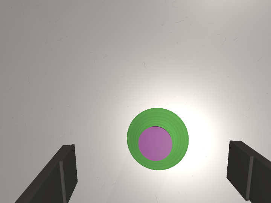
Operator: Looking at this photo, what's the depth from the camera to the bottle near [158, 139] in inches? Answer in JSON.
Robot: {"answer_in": 7}
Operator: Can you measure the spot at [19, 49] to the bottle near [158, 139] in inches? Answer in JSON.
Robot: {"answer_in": 14}
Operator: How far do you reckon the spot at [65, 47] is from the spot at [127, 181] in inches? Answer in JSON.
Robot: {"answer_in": 11}
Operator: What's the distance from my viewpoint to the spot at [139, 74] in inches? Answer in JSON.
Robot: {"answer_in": 13}
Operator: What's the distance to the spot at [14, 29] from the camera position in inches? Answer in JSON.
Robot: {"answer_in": 15}
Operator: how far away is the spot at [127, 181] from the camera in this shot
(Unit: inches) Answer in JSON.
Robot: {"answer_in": 13}
